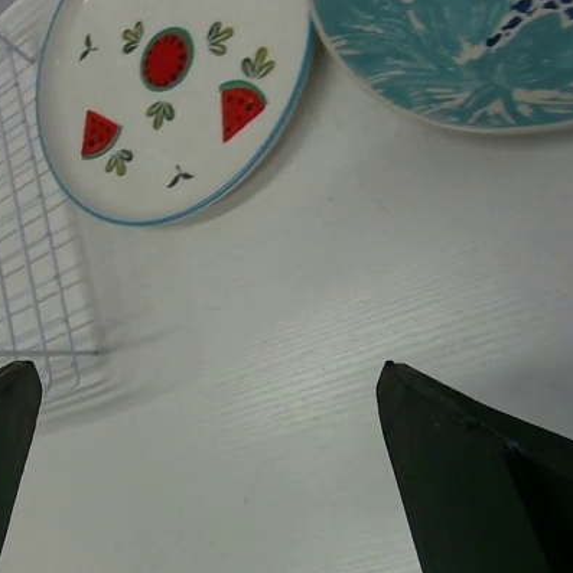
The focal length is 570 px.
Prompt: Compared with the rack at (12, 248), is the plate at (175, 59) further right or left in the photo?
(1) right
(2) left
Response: (1)

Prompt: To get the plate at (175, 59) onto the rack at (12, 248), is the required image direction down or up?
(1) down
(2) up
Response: (1)

